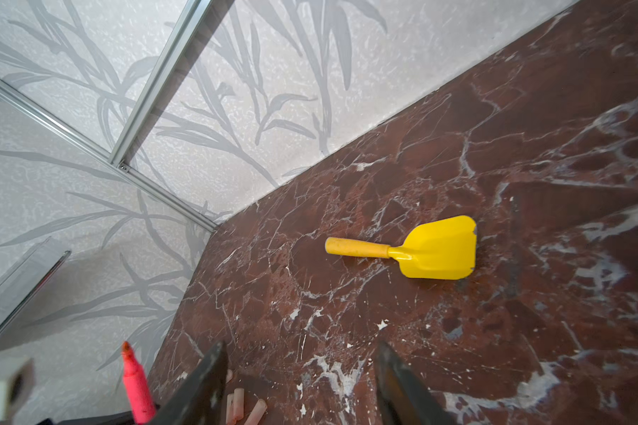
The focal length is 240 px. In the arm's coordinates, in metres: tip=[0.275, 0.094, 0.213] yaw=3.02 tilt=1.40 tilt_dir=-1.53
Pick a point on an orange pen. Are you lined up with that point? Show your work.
Orange pen: pixel (134, 381)
Spot straight below the gripper: below the picture
Offset right in the picture ≈ -0.192 m
Offset up in the picture ≈ 0.032 m
Picture right, in the arm's axes = (cos(yaw), sin(yaw)) = (cos(3.02), sin(3.02)) = (-0.993, 0.121)
Picture up, in the arm's axes = (-sin(yaw), cos(yaw)) = (-0.121, -0.993)
Move = offset right × picture right + offset up × picture up = -0.192 × (-0.993, 0.121) + 0.032 × (-0.121, -0.993) = (0.187, -0.055) m
Target = tip + move = (0.275, 0.094) + (0.187, -0.055) = (0.462, 0.039) m
Distance to move = √(0.187² + (-0.055)²) = 0.195 m
Lined up (within 0.02 m)? 0.195 ≥ 0.02, so no
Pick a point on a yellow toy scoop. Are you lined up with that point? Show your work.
Yellow toy scoop: pixel (437, 251)
Spot straight below the gripper: below the picture
Offset right in the picture ≈ 0.049 m
Offset up in the picture ≈ 0.144 m
Picture right, in the arm's axes = (cos(yaw), sin(yaw)) = (cos(3.02), sin(3.02)) = (-0.993, 0.121)
Picture up, in the arm's axes = (-sin(yaw), cos(yaw)) = (-0.121, -0.993)
Move = offset right × picture right + offset up × picture up = 0.049 × (-0.993, 0.121) + 0.144 × (-0.121, -0.993) = (-0.066, -0.137) m
Target = tip + move = (0.275, 0.094) + (-0.066, -0.137) = (0.209, -0.043) m
Distance to move = √((-0.066)² + (-0.137)²) = 0.152 m
Lined up (within 0.02 m)? 0.152 ≥ 0.02, so no
